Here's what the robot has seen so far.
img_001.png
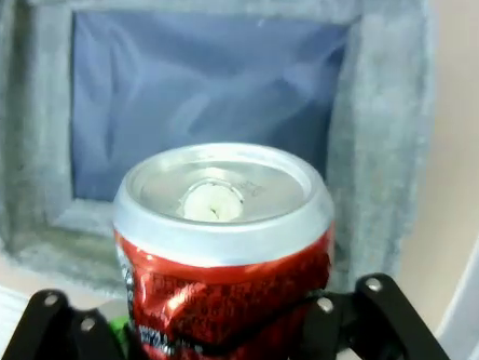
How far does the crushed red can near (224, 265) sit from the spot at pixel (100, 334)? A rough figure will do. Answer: approximately 4 cm
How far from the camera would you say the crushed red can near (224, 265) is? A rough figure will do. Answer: approximately 10 cm
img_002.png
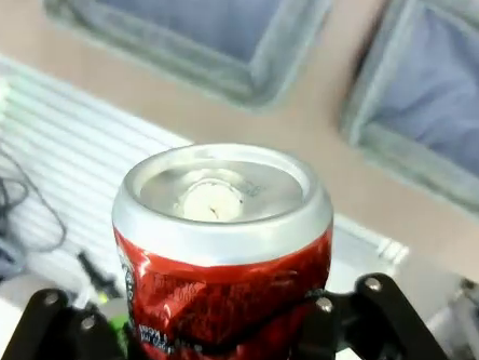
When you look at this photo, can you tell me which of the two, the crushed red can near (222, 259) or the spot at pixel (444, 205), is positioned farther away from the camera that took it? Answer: the spot at pixel (444, 205)
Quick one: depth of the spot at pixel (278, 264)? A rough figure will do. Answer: approximately 10 cm
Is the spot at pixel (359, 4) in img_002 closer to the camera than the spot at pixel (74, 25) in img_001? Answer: no
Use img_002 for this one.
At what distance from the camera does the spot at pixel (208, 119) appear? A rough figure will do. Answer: approximately 49 cm
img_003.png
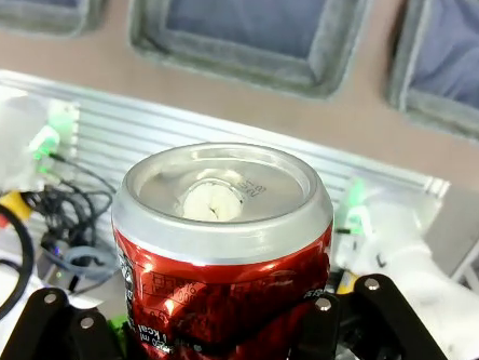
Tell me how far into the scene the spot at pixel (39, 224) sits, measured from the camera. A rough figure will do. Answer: approximately 89 cm
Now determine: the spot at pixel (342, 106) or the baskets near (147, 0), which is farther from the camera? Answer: the spot at pixel (342, 106)
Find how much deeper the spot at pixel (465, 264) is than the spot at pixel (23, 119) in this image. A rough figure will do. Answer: approximately 120 cm
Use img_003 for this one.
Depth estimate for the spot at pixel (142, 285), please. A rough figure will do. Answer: approximately 10 cm
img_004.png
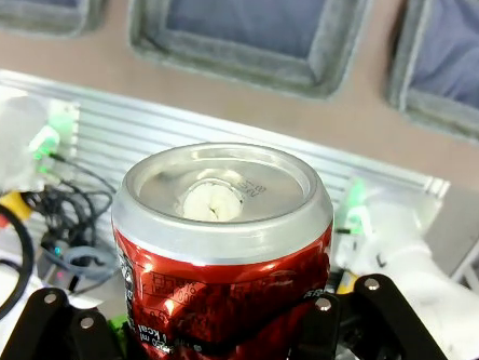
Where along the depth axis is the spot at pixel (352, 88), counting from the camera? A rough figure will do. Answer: approximately 57 cm
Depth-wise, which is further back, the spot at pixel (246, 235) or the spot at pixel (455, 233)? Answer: the spot at pixel (455, 233)
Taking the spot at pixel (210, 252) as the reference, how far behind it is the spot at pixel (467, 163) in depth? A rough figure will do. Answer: approximately 53 cm
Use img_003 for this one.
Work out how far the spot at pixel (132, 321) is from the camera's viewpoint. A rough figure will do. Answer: approximately 11 cm
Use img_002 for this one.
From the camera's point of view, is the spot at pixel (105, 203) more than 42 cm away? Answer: yes
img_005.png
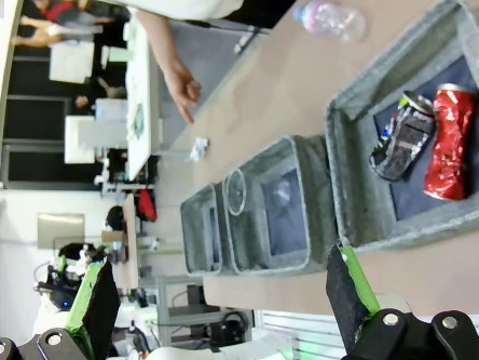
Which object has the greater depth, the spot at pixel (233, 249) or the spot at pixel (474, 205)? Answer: the spot at pixel (233, 249)
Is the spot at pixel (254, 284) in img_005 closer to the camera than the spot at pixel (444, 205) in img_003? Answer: yes
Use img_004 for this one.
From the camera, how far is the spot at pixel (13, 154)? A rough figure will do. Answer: approximately 65 cm
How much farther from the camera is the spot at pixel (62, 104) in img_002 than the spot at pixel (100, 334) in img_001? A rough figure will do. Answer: 54 cm
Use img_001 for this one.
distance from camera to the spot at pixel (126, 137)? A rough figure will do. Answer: approximately 30 cm
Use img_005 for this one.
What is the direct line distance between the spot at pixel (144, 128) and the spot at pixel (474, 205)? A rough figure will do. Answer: approximately 193 cm
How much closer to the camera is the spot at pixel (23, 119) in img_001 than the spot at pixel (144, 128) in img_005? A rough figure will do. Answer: 184 cm
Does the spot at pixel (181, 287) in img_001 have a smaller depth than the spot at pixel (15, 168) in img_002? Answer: yes
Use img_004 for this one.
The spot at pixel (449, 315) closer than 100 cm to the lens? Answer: yes
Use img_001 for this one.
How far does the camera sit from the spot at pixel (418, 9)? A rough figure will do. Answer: approximately 19 cm
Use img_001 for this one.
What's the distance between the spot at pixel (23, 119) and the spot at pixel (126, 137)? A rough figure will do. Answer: approximately 9 cm
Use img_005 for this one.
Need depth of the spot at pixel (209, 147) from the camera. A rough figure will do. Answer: approximately 118 cm
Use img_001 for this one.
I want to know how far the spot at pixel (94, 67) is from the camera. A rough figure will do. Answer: approximately 28 cm
